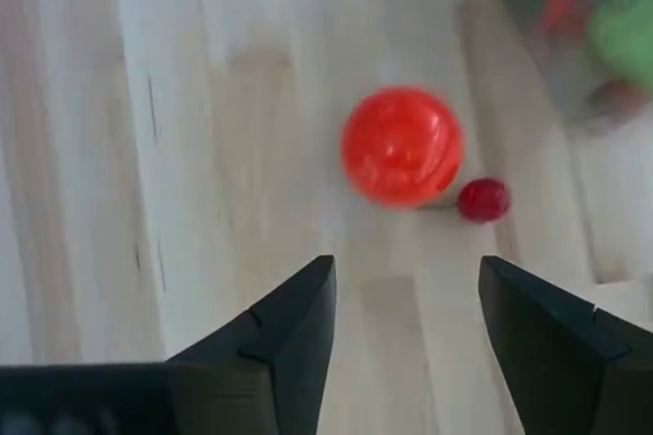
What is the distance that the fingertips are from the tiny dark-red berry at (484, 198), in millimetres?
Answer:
about 94 millimeters
